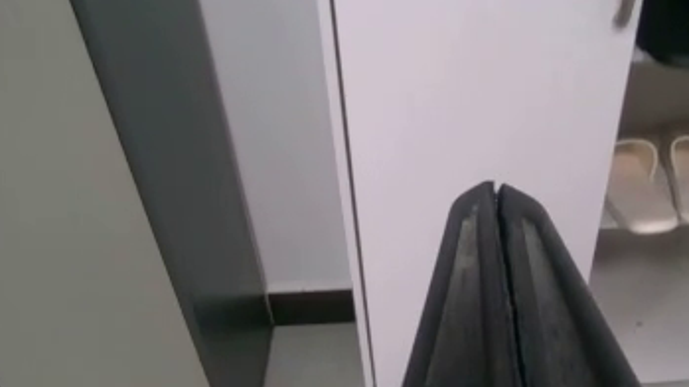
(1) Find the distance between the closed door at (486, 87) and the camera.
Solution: ~0.552 m
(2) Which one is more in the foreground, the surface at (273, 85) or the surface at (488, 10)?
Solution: The surface at (488, 10)
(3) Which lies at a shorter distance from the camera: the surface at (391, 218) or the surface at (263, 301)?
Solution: The surface at (391, 218)
